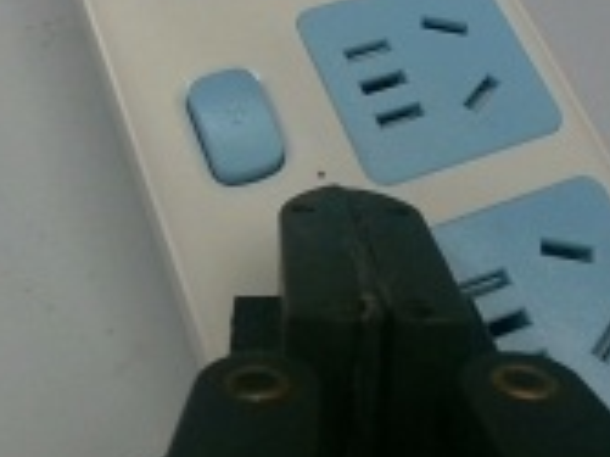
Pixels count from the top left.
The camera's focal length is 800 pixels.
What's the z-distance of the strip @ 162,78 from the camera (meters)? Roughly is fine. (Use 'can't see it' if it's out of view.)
About 0.12 metres
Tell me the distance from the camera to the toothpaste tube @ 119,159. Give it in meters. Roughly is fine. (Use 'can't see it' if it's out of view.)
can't see it
